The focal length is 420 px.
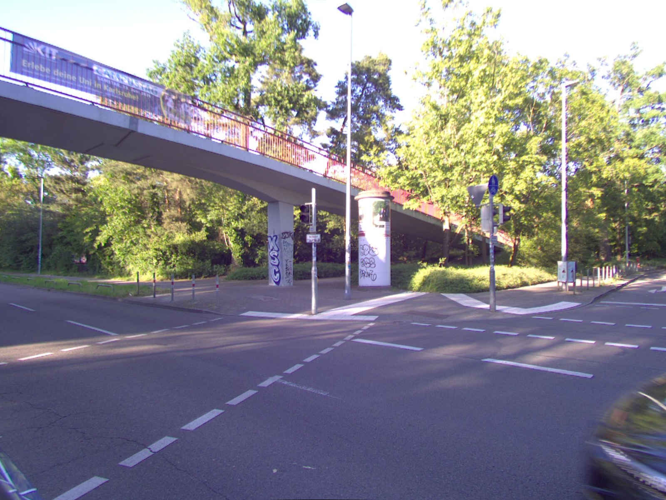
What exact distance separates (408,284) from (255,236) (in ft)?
52.2

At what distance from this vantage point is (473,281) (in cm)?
1730

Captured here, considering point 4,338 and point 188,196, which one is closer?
point 4,338

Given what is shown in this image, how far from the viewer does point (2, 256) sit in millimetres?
44839

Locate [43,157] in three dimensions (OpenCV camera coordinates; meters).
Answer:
(-44.71, -13.85, 63.04)

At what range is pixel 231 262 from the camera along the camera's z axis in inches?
1151

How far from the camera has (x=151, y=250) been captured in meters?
25.7

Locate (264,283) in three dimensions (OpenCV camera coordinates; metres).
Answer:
(-3.61, 1.74, 21.87)

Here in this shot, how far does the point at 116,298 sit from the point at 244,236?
42.1ft

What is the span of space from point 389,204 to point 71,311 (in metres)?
12.1

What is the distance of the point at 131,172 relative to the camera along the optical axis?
2684 cm

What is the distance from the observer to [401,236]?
32974 millimetres

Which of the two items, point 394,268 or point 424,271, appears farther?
point 394,268

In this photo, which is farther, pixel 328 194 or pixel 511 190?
pixel 328 194

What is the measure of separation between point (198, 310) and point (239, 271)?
15342 millimetres

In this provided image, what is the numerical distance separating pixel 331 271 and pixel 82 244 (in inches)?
713

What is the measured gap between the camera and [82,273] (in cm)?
3535

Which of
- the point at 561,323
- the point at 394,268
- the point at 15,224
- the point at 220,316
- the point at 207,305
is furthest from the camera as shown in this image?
the point at 15,224

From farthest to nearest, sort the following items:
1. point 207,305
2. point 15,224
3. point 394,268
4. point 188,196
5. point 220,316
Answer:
point 15,224 > point 188,196 > point 394,268 > point 207,305 > point 220,316

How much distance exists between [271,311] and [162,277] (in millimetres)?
15931

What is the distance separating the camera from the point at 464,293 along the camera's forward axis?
16.7m

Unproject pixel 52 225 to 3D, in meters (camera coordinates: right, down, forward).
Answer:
(-26.18, -2.24, 38.11)

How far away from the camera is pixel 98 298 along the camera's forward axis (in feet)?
55.2
